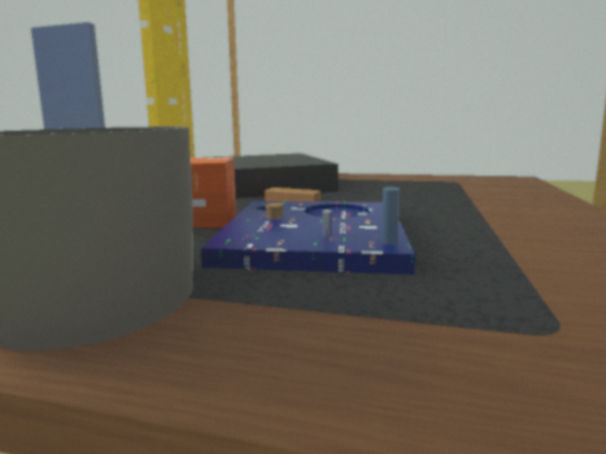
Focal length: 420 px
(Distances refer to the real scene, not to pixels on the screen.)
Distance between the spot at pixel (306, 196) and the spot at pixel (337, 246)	16.3 cm
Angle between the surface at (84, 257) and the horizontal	88°
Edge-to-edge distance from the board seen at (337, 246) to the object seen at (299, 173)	8.2 cm
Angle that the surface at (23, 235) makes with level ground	88°
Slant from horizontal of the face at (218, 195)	90°
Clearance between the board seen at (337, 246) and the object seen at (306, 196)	2.5 cm
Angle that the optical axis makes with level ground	15°
